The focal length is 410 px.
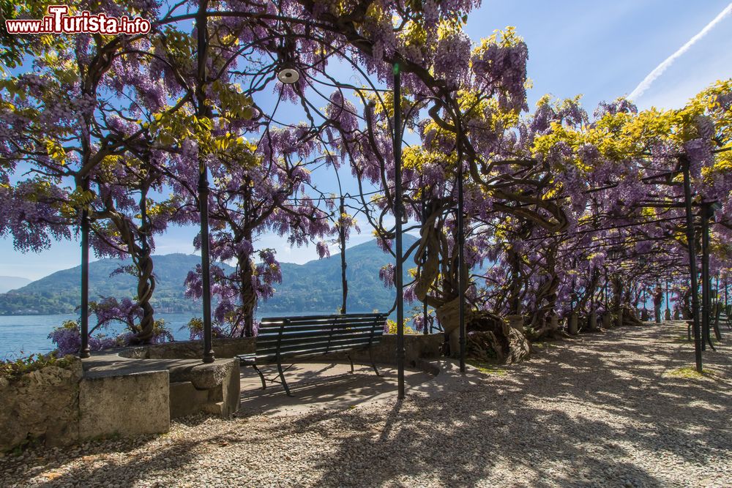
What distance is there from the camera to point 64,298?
2322 centimetres

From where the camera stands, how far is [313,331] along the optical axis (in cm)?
427

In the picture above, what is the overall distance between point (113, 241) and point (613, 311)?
18.4m

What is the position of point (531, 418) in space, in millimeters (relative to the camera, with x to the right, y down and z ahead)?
(1270, 1340, 3143)

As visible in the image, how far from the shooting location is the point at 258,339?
12.6 ft

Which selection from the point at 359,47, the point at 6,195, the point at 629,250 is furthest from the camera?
the point at 629,250

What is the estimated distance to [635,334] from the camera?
39.5 feet

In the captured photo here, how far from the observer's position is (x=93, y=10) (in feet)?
12.9

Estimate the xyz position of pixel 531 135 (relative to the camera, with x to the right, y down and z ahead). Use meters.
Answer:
(3.60, -2.36, 8.94)

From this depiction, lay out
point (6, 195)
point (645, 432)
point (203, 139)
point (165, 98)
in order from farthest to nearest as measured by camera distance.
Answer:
point (165, 98), point (6, 195), point (203, 139), point (645, 432)

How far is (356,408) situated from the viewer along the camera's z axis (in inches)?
134

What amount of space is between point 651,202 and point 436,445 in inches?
272

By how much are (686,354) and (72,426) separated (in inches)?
340

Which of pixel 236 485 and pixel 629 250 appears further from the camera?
pixel 629 250

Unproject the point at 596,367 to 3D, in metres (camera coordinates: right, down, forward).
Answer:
(3.26, 1.75, 5.81)

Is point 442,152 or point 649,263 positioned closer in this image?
point 442,152

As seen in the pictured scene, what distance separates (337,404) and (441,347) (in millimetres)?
3345

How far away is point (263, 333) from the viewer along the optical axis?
384 centimetres

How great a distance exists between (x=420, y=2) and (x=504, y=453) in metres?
3.82

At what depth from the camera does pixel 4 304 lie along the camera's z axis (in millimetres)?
26672

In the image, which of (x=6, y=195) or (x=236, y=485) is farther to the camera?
(x=6, y=195)

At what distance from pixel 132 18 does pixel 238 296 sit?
5518mm

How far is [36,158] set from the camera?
4.49 meters
